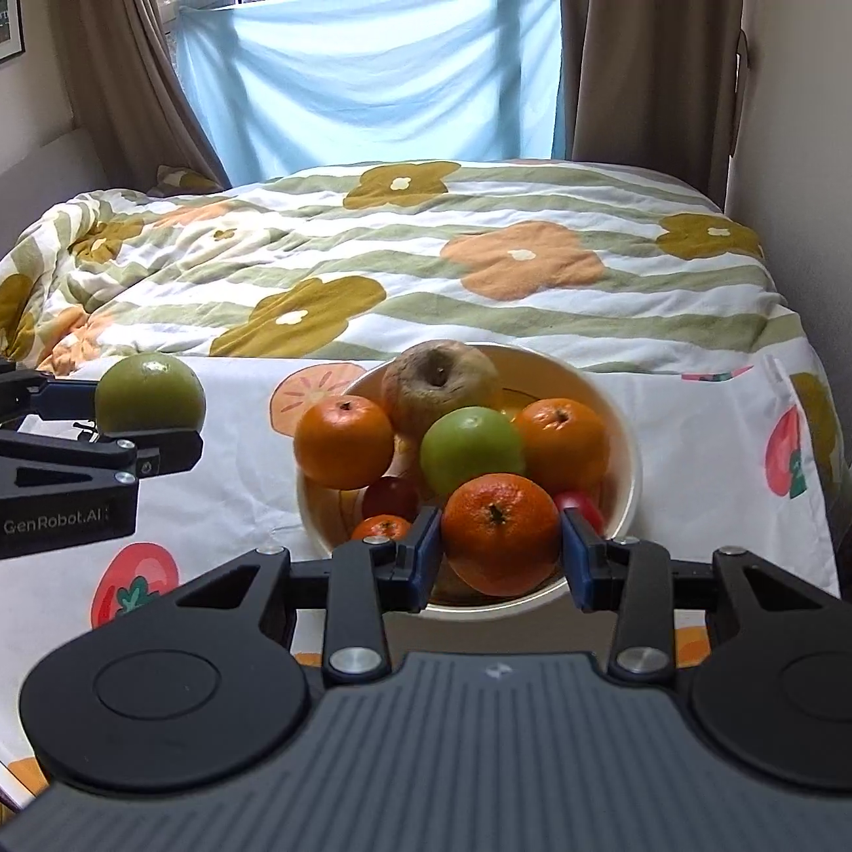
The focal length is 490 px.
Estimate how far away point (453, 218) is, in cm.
97.4
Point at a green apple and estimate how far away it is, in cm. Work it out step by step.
Position in the image: (471, 449)
Opposite edges: (419, 463), (518, 433)
Size in pixels = √((518 - 419)² + (463 - 433)²) = 103 px
Physical size ≈ 5.2 cm
Distance = focal length · physical size / size in pixels = 490 · 5.2 / 103 = 24.7 cm
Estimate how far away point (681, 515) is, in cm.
28.4
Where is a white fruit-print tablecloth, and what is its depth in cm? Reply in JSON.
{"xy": [700, 446], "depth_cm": 32.0}
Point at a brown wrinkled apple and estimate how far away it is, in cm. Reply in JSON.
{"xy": [438, 384], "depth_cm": 28.2}
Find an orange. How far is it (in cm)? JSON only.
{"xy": [501, 535], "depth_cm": 12.4}
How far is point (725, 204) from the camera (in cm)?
125.9
